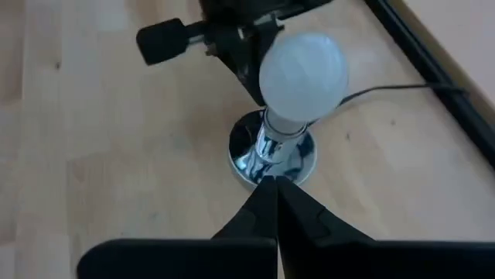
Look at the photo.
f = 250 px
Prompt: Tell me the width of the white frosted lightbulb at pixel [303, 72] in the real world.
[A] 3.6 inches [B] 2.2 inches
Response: [B]

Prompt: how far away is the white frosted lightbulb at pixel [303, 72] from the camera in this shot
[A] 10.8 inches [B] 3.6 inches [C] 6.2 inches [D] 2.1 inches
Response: [C]

